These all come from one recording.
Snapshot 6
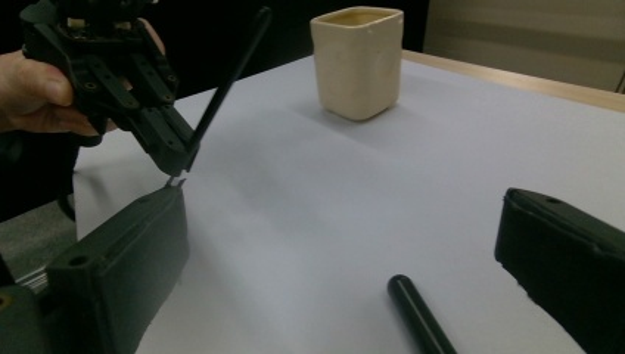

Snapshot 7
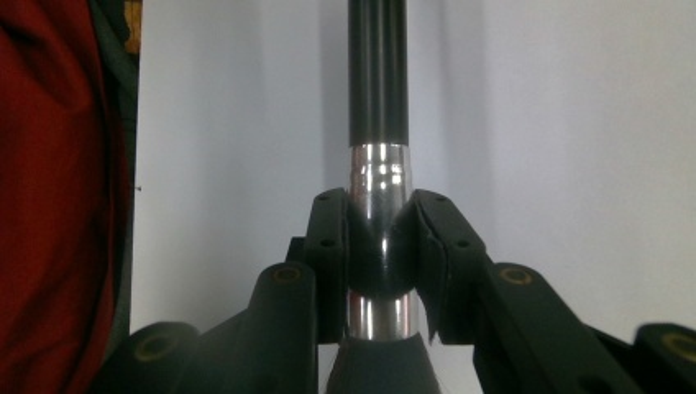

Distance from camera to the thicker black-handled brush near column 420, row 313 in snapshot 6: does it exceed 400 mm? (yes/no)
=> no
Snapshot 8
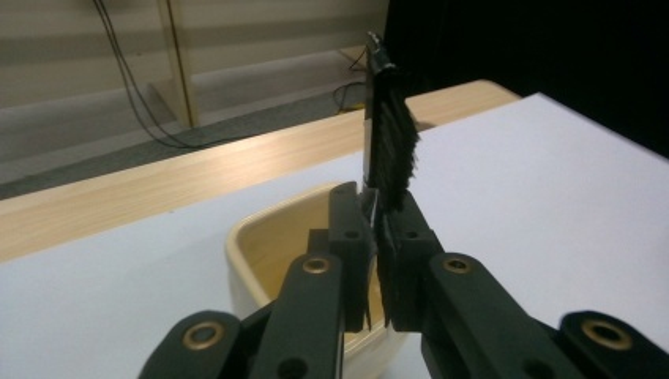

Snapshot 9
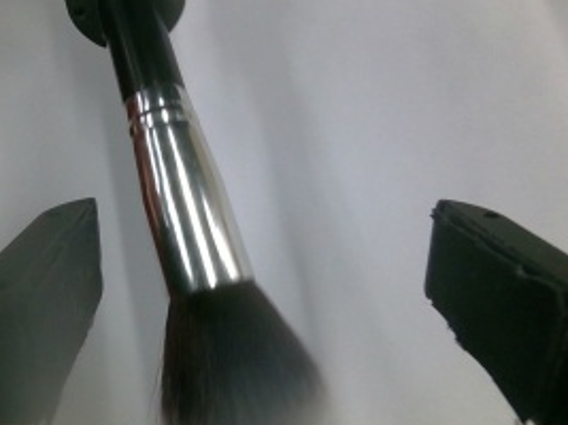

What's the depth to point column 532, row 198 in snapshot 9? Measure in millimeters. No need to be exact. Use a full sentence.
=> The distance from the camera to point column 532, row 198 in snapshot 9 comes out to 197 mm.
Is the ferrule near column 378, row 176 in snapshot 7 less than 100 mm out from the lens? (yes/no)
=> yes
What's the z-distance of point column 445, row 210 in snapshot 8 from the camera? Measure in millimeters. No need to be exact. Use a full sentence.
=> Relative to the camera, point column 445, row 210 in snapshot 8 sits at a depth of 346 mm.
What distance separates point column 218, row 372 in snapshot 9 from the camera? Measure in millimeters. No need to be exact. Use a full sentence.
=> The photo places point column 218, row 372 in snapshot 9 at a depth of 92 mm.
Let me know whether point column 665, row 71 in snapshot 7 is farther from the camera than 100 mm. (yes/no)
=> yes
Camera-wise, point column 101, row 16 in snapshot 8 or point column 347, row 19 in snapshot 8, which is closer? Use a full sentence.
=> Between point column 101, row 16 in snapshot 8 and point column 347, row 19 in snapshot 8, the one more in the foreground is point column 101, row 16 in snapshot 8.
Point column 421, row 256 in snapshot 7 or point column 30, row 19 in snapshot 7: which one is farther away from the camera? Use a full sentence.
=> Ranking point column 421, row 256 in snapshot 7 and point column 30, row 19 in snapshot 7 by depth, the farther comes out as point column 30, row 19 in snapshot 7.
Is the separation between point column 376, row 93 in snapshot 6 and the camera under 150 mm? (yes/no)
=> no
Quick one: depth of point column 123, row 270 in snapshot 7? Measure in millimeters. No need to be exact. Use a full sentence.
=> From where the picture was taken, point column 123, row 270 in snapshot 7 is about 229 mm away.
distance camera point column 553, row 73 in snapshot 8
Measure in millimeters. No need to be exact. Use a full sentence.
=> Point column 553, row 73 in snapshot 8 sits 1023 mm from the camera.
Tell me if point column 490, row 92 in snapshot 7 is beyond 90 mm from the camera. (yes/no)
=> yes
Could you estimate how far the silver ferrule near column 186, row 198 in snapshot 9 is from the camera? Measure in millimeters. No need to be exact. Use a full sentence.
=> The camera is separated from the silver ferrule near column 186, row 198 in snapshot 9 by 101 mm.
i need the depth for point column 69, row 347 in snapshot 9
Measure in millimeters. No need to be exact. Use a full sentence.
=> Relative to the camera, point column 69, row 347 in snapshot 9 sits at a depth of 79 mm.
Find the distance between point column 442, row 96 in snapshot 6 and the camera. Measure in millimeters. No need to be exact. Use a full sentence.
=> The camera is separated from point column 442, row 96 in snapshot 6 by 409 mm.
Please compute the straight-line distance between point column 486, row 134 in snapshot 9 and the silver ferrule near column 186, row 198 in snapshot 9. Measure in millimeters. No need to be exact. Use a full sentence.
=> Measured point to point, point column 486, row 134 in snapshot 9 and the silver ferrule near column 186, row 198 in snapshot 9 are 147 mm apart.
